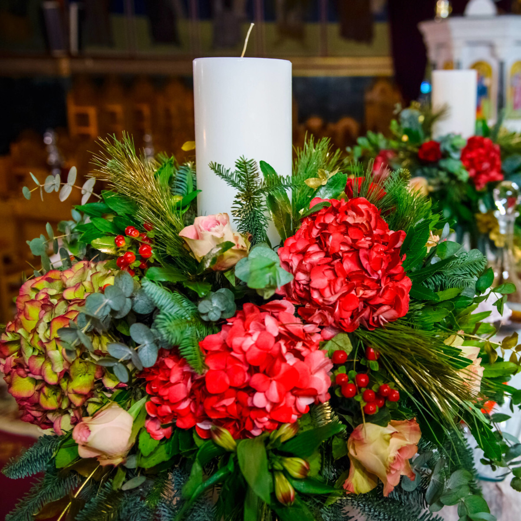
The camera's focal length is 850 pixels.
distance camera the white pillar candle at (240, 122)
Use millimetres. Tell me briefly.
About 839 mm from the camera.
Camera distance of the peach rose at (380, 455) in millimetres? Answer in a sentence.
It's about 721 mm away.
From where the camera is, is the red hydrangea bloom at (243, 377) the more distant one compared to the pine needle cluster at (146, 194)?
no
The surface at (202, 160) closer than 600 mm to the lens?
no
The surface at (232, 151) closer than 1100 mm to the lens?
yes
